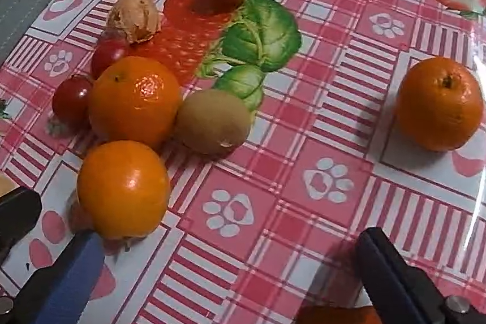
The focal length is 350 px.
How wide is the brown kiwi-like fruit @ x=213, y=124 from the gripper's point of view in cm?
2.8 centimeters
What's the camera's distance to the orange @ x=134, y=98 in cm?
12.5 centimeters
